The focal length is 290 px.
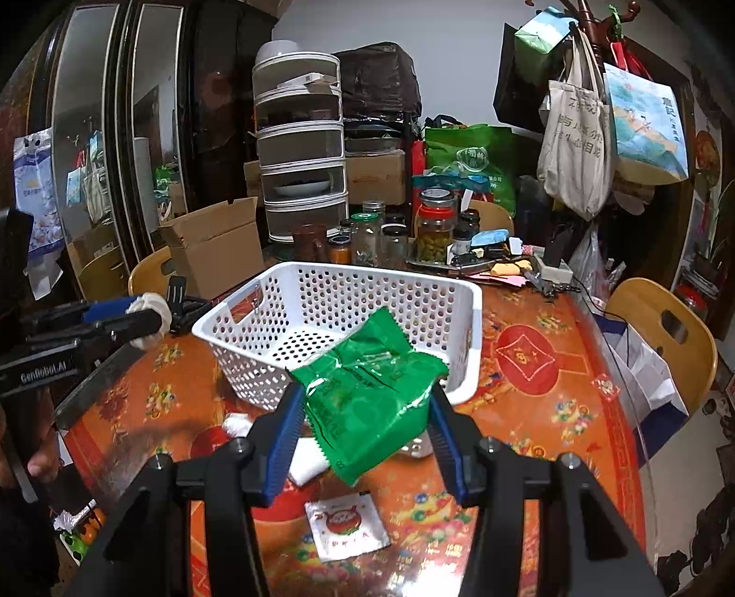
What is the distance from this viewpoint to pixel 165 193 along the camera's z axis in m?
1.503

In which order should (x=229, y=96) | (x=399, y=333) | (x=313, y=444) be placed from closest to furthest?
(x=399, y=333), (x=313, y=444), (x=229, y=96)

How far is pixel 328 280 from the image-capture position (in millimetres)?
437

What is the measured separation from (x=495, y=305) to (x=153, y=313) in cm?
56.2

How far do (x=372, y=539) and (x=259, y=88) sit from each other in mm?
908

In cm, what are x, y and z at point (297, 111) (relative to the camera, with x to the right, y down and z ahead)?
(-18.8, -51.4, 64.0)

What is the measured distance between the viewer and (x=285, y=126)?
0.583 metres

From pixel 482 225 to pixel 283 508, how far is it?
1.064 meters

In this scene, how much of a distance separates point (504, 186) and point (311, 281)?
3.069 ft

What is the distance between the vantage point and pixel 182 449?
269 millimetres

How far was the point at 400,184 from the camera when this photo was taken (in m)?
1.048

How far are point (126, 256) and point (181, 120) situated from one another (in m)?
0.538

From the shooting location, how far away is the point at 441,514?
0.211 meters

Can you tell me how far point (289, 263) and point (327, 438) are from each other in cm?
36.9

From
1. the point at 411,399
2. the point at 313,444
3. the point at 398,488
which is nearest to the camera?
the point at 411,399

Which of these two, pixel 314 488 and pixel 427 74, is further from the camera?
pixel 427 74

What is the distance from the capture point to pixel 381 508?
8.78 inches

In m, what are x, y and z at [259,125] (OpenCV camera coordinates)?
(-0.294, -0.483, 0.644)

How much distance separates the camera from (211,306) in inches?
22.00

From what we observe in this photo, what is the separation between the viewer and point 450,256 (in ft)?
2.206

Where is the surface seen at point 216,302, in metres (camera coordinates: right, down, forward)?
(-0.347, 0.005, 0.594)

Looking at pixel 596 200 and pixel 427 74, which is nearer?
pixel 596 200

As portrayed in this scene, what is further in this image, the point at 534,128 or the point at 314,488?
the point at 534,128
